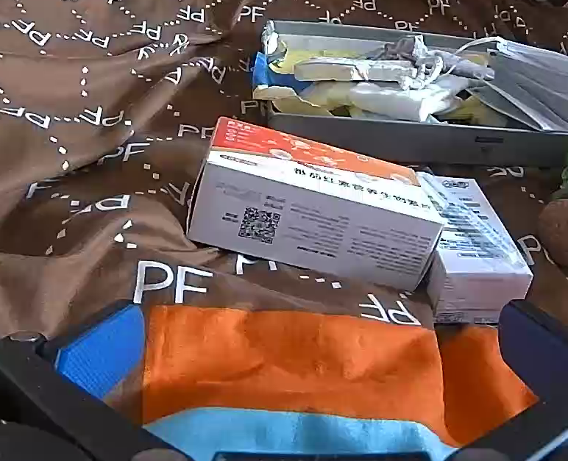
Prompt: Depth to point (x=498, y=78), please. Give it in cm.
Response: 43.5 cm.

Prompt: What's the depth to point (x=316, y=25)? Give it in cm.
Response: 59.5 cm.

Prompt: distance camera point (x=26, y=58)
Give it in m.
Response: 0.328 m.

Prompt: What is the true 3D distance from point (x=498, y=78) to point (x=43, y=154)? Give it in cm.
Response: 36.5 cm.

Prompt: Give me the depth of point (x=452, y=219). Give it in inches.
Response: 12.5 in.

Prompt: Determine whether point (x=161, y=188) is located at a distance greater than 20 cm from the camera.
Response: Yes.

